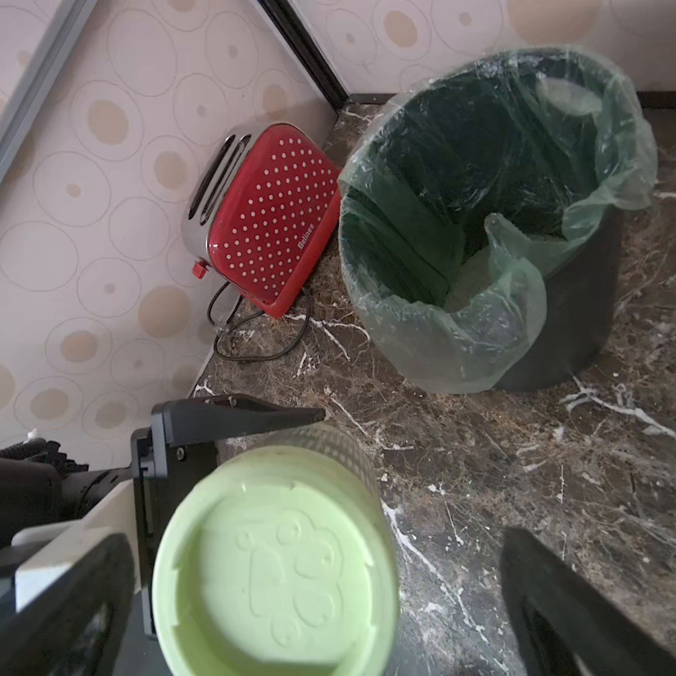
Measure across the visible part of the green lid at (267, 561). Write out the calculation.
Real size ~ 7.7 cm
Endpoints: (155, 561), (395, 561)
Apparent size = 395 - 155 = 240 px
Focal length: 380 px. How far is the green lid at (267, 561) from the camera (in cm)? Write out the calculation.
Depth = focal length * real size / apparent size = 380 * 7.7 / 240 = 12.2 cm
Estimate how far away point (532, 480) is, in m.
0.397
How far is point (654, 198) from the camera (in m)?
0.408
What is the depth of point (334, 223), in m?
0.661
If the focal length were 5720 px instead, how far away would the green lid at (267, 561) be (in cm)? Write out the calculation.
Depth = focal length * real size / apparent size = 5720 * 7.7 / 240 = 183.5 cm
